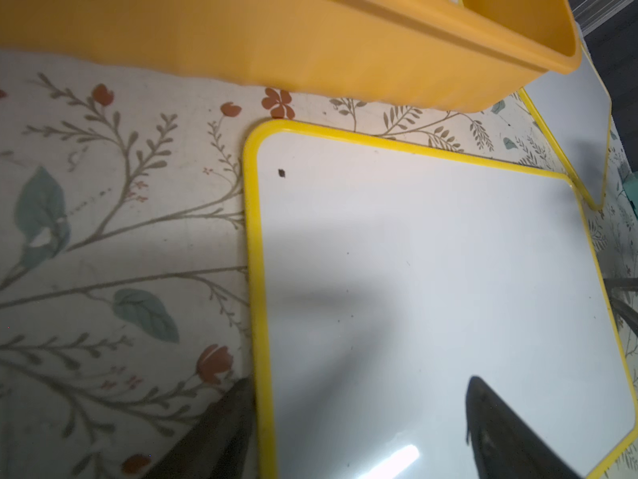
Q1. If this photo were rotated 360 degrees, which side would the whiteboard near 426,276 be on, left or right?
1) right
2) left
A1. 1)

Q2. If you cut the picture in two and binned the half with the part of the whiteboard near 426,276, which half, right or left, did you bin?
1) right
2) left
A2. 1)

